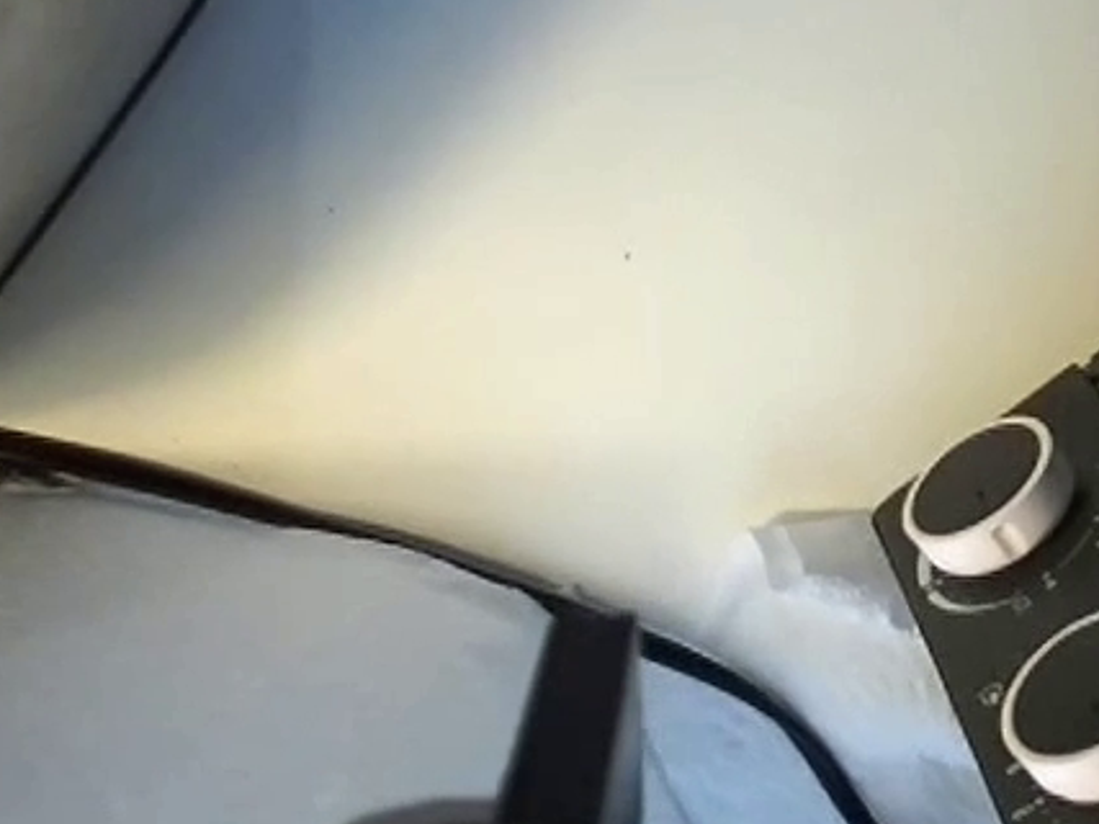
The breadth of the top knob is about 41 mm.
